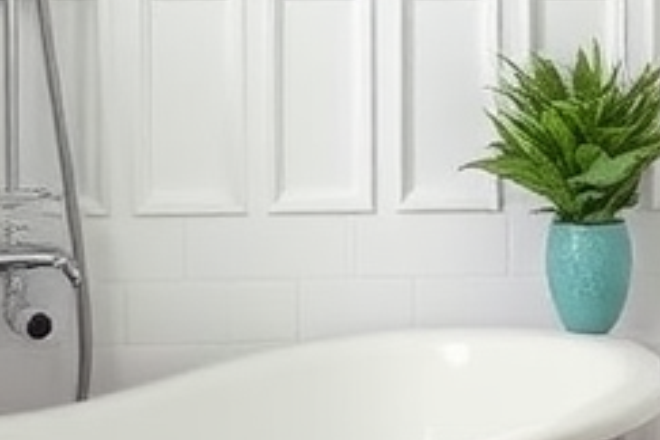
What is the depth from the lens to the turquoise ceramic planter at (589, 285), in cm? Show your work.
Edges: (591, 223), (591, 336)
Physical size across the line of sight ~ 20.1 cm
Size in the image = 336 - 223 = 113 px
Focal length ~ 2020 px
Depth = focal length * physical size / size in the image = 2020 * 20.1 / 113 = 359.3 cm
